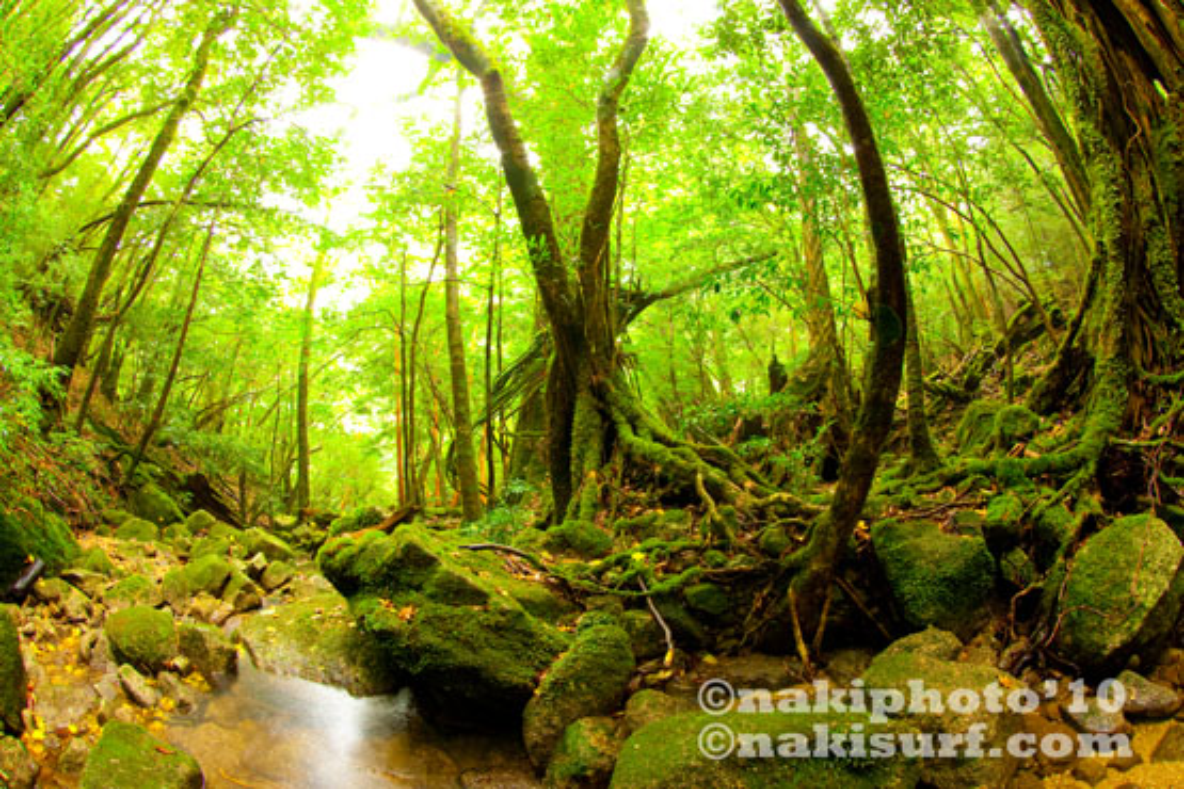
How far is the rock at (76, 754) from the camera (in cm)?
334.0
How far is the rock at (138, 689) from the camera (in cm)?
429.3
